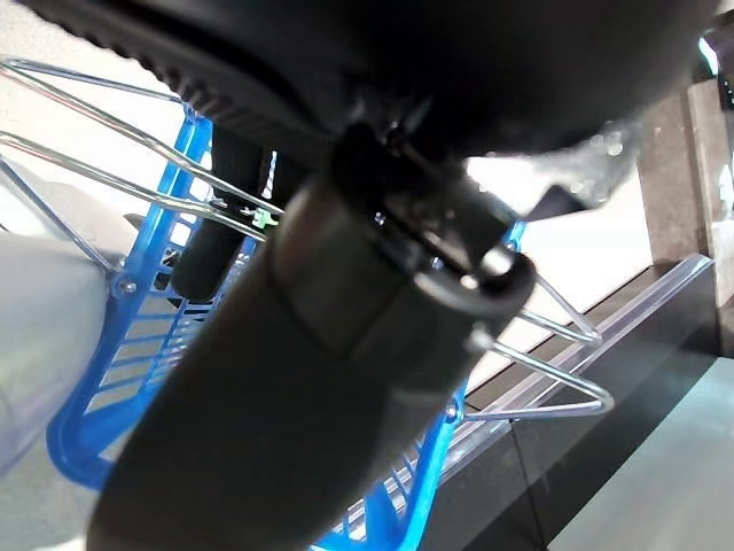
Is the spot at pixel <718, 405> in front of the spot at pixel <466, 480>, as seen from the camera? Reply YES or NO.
NO
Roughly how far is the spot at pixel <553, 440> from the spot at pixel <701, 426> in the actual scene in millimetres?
I get 450 mm.
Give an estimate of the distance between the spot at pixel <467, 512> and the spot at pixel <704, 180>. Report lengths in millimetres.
Roughly 1026 mm in a straight line.
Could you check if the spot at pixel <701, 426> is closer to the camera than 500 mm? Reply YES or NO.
NO
